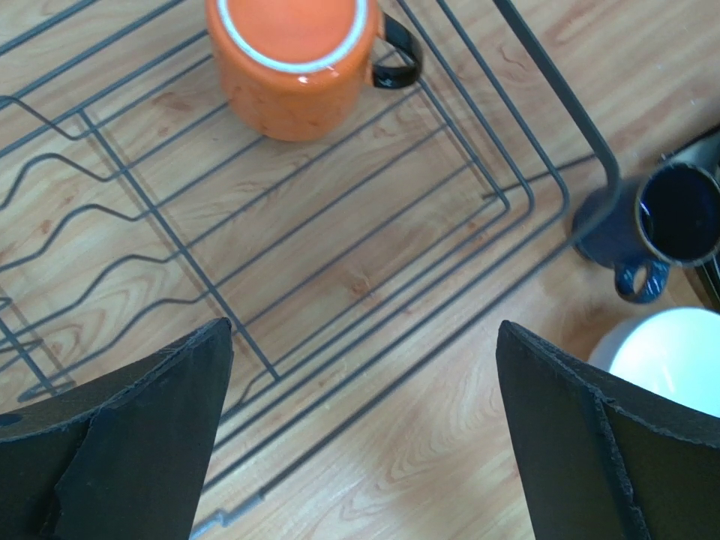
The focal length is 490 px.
Please tell me whether the orange mug at x=292, y=61 or the surface at x=683, y=312 is farther from the camera. -> The surface at x=683, y=312.
Of the surface at x=85, y=437 and the surface at x=279, y=256, which one is farther from the camera? -> The surface at x=279, y=256.
Distance of the orange mug at x=292, y=61 relative to the surface at x=683, y=312? No need to be exact. -> 28 cm.
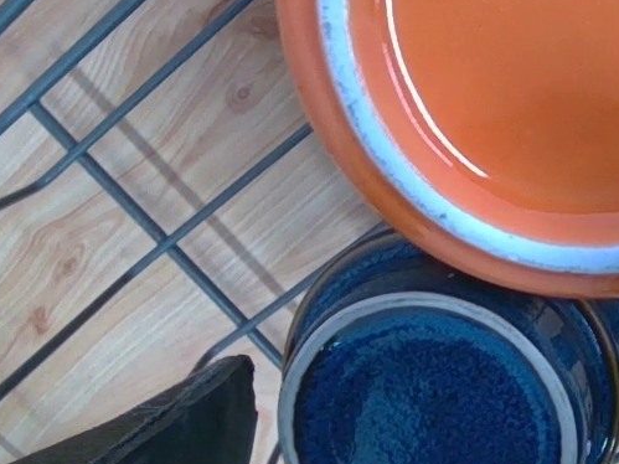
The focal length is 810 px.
Please tell me whether the surface at x=540, y=253 or the blue mug at x=434, y=432 is farther from the camera. -> The blue mug at x=434, y=432.
Of the surface at x=414, y=132 and the surface at x=445, y=462, which one is farther from the camera? -> The surface at x=445, y=462.
Distance of the orange mug at x=610, y=13 relative to the blue mug at x=434, y=432? No need to be exact. -> 7 cm.
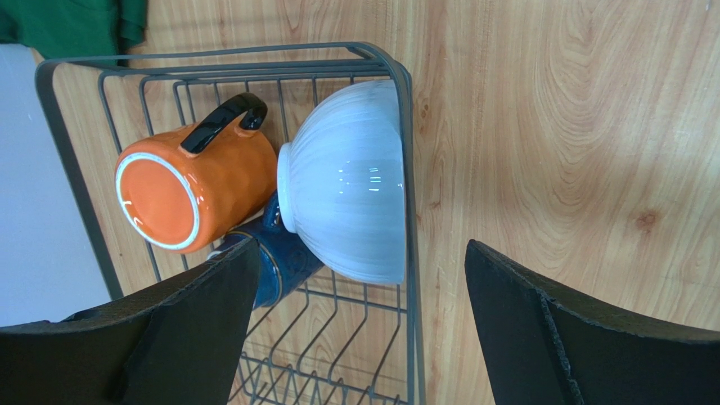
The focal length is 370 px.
Please tell me whether the dark blue mug at x=283, y=262 or the small white bowl at x=347, y=194 is farther from the camera. -> The dark blue mug.
Of the surface at x=670, y=35 and the surface at x=345, y=111, which one is farther from the camera? -> The surface at x=670, y=35.
Distance of the small white bowl at x=347, y=194 relative to the dark blue mug at x=283, y=262? No need to be exact. -> 11 cm.
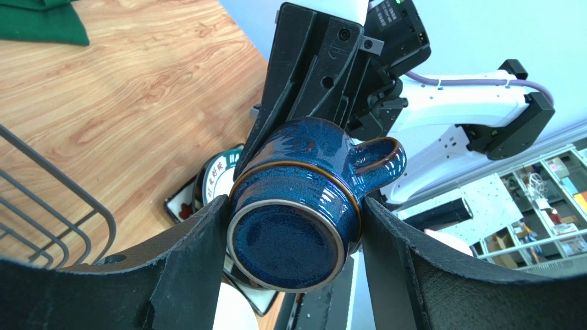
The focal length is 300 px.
Please tell me whether the surface at x=318, y=254 or the surface at x=479, y=287 is farther from the camera. -> The surface at x=318, y=254.
Of the mug at x=296, y=193 and the surface at x=443, y=122, which one is farther from the camera? -> The surface at x=443, y=122.
Distance of the mug at x=296, y=193 relative to the surface at x=318, y=254? No need to be exact. -> 3 cm.
